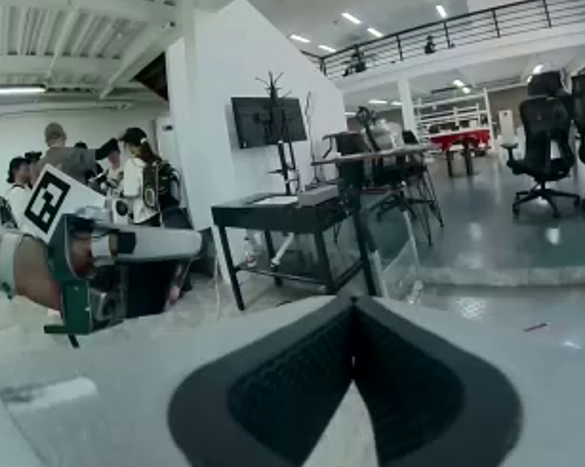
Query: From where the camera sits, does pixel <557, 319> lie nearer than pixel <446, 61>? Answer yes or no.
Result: Yes.
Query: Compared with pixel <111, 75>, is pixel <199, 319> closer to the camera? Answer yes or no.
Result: Yes.
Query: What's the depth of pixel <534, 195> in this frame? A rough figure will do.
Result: 2.0 meters.
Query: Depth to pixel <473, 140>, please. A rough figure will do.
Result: 3.7 meters.
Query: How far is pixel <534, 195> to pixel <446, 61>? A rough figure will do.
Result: 5.1 meters.
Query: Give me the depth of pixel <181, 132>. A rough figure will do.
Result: 2.9 meters.
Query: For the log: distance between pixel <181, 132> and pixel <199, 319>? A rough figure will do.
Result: 1.9 meters.
